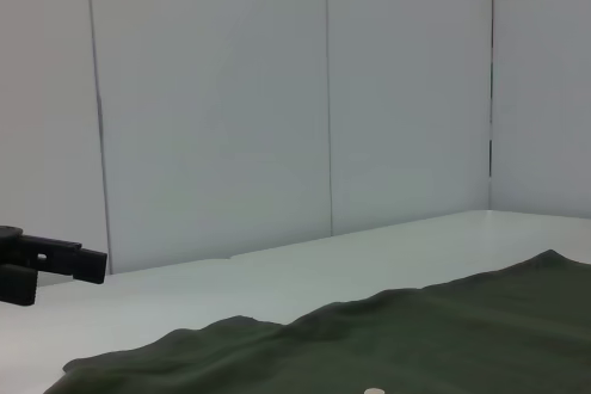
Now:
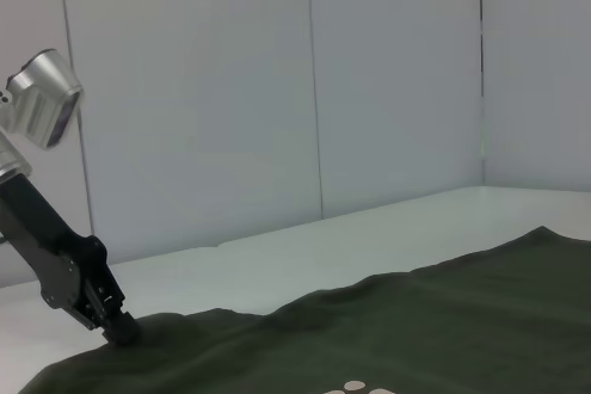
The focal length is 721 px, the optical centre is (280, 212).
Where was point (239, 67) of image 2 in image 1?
[256, 84]
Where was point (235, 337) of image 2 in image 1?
[255, 344]
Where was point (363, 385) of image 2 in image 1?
[383, 392]
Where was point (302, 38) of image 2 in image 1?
[318, 58]
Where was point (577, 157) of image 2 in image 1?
[583, 184]
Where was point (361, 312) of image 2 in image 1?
[376, 324]
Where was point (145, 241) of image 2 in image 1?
[158, 251]
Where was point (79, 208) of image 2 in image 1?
[96, 215]
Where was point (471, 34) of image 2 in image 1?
[481, 60]
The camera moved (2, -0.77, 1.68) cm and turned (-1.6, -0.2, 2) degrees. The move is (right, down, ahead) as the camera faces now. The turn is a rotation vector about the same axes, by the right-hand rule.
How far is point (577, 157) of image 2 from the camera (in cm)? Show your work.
In image 1: (583, 184)
Lens distortion: small
Corrected for the turn = (583, 184) rotated by (1.6, 0.2, -2) degrees = (585, 153)
Disparity in x = 585 − 577 = 8 px, too small to triangulate
Depth by eye ≈ 121.0 cm
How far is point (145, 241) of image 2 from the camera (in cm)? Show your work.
In image 1: (158, 251)
Lens distortion: small
Corrected for the turn = (158, 251) rotated by (1.6, 0.2, -2) degrees = (162, 235)
Disparity in x = 162 − 145 = 17 px
Pixels from centre = 162 − 280 = -118 px
Depth = (focal length × move right − pixels from centre × move ahead) ÷ disparity = (721 × 2 − (-118) × 1.68) ÷ 17 = (1442 − (-198.24)) ÷ 17 = 1640.24 ÷ 17 = 96.5 cm
